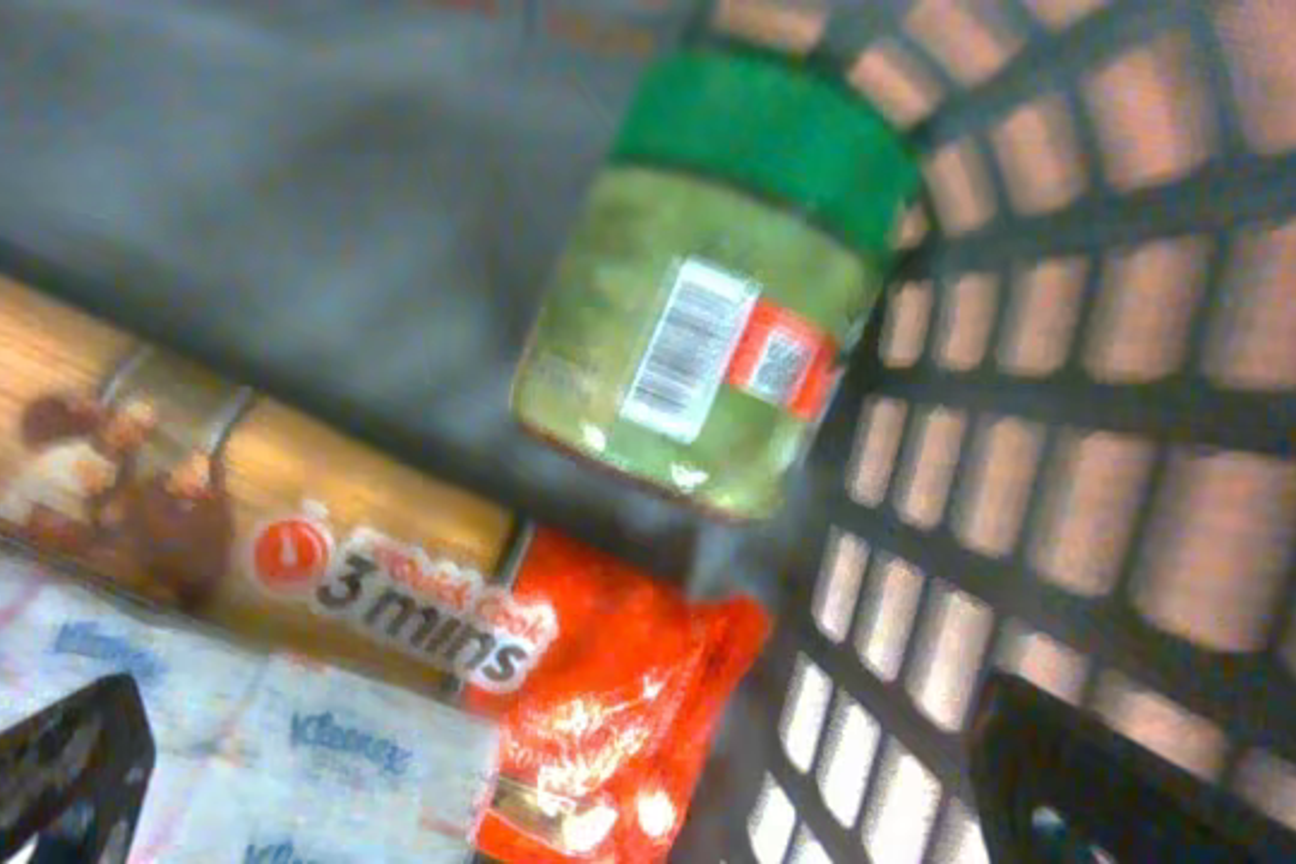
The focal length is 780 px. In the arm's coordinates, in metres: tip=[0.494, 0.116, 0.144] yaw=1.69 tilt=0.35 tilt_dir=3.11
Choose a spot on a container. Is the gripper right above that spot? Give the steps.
Container: at (728, 250)
Spot straight below the gripper: (548, 522)
Gap right in the picture ≈ 0.034 m
Gap up in the picture ≈ 0.064 m
Picture right, in the arm's axes = (cos(yaw), sin(yaw)) = (cos(1.69), sin(1.69)) = (-0.119, 0.993)
Picture up, in the arm's axes = (-sin(yaw), cos(yaw)) = (-0.993, -0.119)
Move = gap right * picture right + gap up * picture up = 0.034 * (-0.119, 0.993) + 0.064 * (-0.993, -0.119) = (-0.068, 0.026) m
New position = tip + move = (0.494, 0.116) + (-0.068, 0.026) = (0.426, 0.142) m
Length of the move = sqrt((-0.068)^2 + 0.026^2) = 0.073 m
Lined up (within 0.02 m)? 0.073 >= 0.02, so no
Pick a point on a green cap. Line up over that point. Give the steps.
Green cap: at (745, 118)
Spot straight below the gripper: (548, 522)
Gap right in the picture ≈ 0.038 m
Gap up in the picture ≈ 0.091 m
Picture right, in the arm's axes = (cos(yaw), sin(yaw)) = (cos(1.69), sin(1.69)) = (-0.119, 0.993)
Picture up, in the arm's axes = (-sin(yaw), cos(yaw)) = (-0.993, -0.119)
Move = gap right * picture right + gap up * picture up = 0.038 * (-0.119, 0.993) + 0.091 * (-0.993, -0.119) = (-0.095, 0.027) m
New position = tip + move = (0.494, 0.116) + (-0.095, 0.027) = (0.399, 0.143) m
Length of the move = sqrt((-0.095)^2 + 0.027^2) = 0.099 m
Lined up before the move (within 0.02 m)? 0.099 >= 0.02, so no
